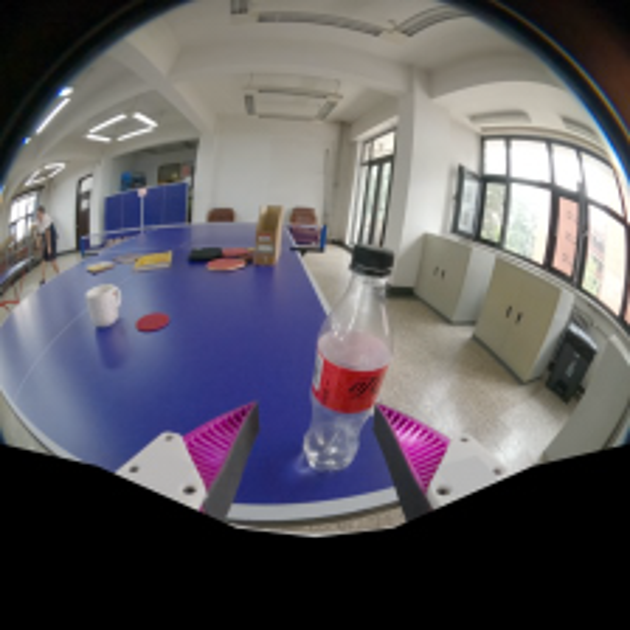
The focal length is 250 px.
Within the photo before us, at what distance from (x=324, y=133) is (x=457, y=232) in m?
4.79

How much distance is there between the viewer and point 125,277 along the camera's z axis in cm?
78.2

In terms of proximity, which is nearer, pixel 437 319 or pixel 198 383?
pixel 198 383

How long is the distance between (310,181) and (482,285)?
5324 mm

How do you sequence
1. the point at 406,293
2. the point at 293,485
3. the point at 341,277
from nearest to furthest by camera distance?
the point at 293,485, the point at 406,293, the point at 341,277

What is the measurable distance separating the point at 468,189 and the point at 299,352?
13.074ft

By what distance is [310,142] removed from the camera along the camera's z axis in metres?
5.50

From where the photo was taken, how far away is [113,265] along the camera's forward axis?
3.024 feet

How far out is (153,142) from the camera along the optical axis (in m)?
4.36

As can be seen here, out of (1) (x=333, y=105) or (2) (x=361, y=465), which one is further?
(1) (x=333, y=105)

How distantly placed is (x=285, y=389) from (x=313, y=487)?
0.562 feet

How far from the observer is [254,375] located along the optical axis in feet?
1.28

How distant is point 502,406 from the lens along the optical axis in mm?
1325

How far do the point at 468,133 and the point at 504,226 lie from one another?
1726 millimetres

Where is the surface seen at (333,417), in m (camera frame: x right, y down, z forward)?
(0.015, 0.088, 0.196)

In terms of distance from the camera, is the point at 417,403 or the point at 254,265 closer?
the point at 254,265

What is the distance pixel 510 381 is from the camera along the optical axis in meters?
1.59

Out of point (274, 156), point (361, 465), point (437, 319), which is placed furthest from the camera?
point (274, 156)

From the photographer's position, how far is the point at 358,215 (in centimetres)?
575.4

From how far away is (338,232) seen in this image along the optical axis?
6597 mm

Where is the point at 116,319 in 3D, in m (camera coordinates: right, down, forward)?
(-0.515, 0.013, 0.479)

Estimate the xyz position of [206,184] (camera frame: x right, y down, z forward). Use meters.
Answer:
(-2.786, -3.333, 5.215)

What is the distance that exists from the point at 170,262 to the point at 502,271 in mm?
2611
